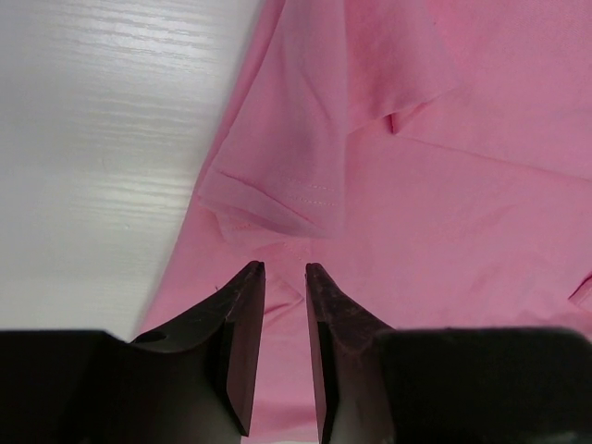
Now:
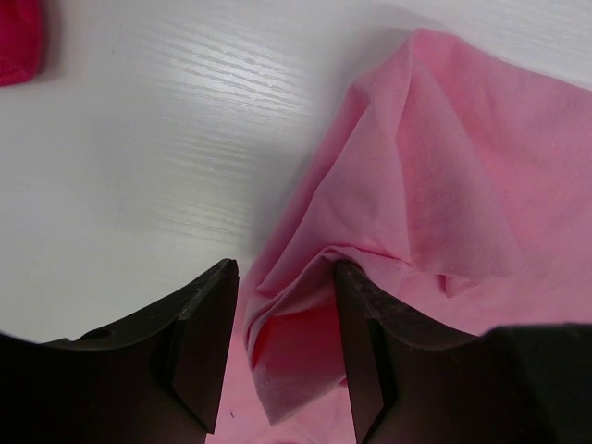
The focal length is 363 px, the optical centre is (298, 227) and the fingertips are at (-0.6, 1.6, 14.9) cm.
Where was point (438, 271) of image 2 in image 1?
[389, 109]
